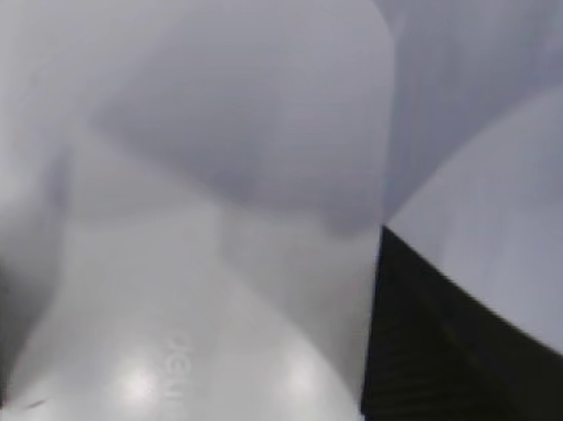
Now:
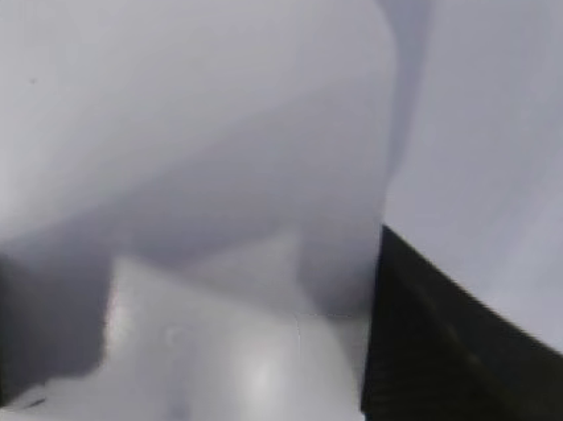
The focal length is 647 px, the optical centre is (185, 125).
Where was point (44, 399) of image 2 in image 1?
moved
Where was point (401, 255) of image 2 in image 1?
on the gripper
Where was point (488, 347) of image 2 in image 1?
on the gripper
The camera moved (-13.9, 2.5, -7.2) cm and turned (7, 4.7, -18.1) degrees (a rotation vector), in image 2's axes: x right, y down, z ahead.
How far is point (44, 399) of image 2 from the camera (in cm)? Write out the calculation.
Match in image 1: it moved, so can't triangulate
Depth by eye ≈ 10.6 cm
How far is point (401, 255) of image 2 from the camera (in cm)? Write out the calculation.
Match in image 1: it moves with the camera, so can't triangulate
Depth by eye ≈ 10.2 cm
